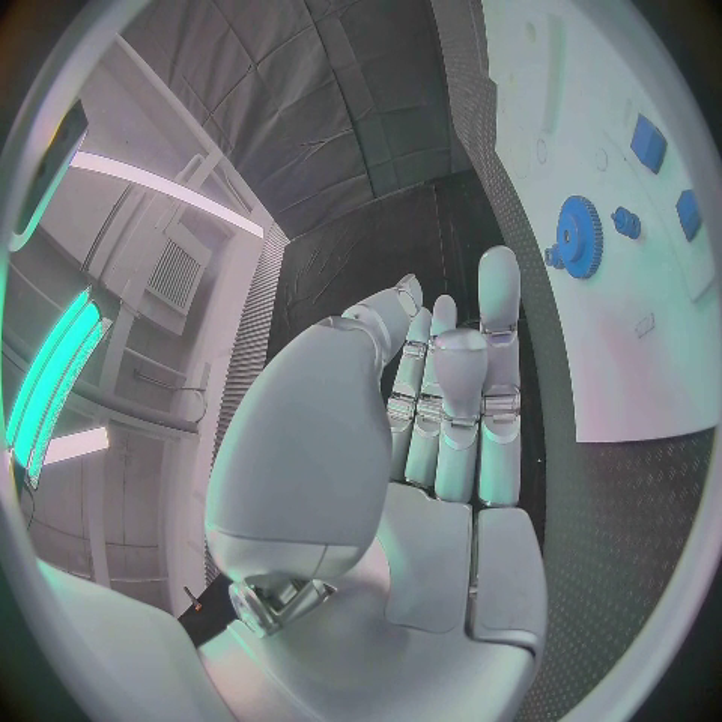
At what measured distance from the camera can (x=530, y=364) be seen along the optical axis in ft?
1.896

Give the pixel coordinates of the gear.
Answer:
(578, 233)

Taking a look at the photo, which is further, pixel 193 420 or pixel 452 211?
pixel 193 420

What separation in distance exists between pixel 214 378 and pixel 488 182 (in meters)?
1.956

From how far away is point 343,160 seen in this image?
98.2 centimetres

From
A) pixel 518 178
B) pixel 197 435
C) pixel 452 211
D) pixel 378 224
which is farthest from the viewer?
pixel 197 435

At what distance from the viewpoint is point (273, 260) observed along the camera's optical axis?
1505 mm

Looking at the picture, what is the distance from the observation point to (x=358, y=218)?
1.170 m

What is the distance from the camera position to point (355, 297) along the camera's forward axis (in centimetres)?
98.4

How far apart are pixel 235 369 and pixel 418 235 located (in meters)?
1.385

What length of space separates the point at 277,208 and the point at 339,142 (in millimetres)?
632

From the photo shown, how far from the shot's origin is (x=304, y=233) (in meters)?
1.408

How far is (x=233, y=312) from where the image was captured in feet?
5.304

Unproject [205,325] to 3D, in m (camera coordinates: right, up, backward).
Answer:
(-1.600, 0.307, -1.681)

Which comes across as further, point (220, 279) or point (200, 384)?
point (220, 279)

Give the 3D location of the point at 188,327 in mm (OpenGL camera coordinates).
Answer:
(-1889, 315, -1710)

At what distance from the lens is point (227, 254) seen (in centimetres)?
191.9

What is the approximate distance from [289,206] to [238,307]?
0.852 metres
